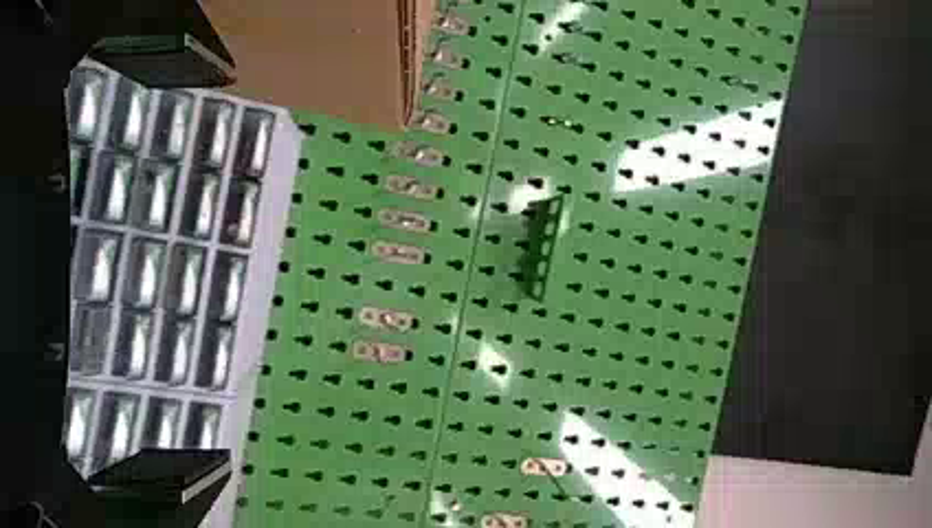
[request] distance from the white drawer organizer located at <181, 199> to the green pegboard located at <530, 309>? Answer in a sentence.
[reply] The real-world distance between the white drawer organizer located at <181, 199> and the green pegboard located at <530, 309> is approximately 49.3 centimetres.
